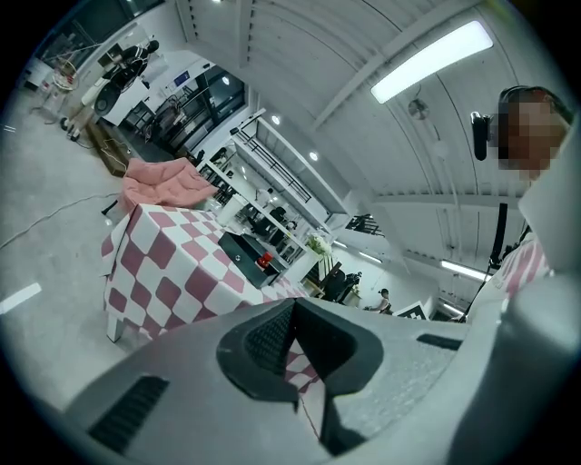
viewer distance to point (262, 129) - 1.67 m.
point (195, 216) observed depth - 0.53 m.
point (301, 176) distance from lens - 2.19 m.
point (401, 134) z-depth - 1.30 m.
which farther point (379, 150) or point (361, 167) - Point (361, 167).
